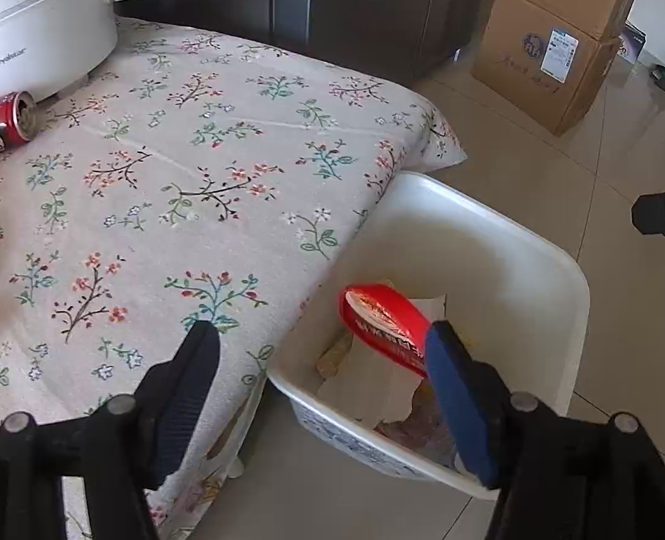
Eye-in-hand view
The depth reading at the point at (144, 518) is five centimetres.
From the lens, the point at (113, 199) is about twenty-three centimetres away.
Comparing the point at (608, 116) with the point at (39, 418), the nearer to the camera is the point at (39, 418).
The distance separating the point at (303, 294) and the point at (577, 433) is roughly sixteen centimetres.
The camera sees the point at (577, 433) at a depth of seven centimetres.
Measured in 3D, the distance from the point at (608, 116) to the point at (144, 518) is one hundred fifty-one centimetres.
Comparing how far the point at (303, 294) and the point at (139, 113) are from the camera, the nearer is the point at (303, 294).
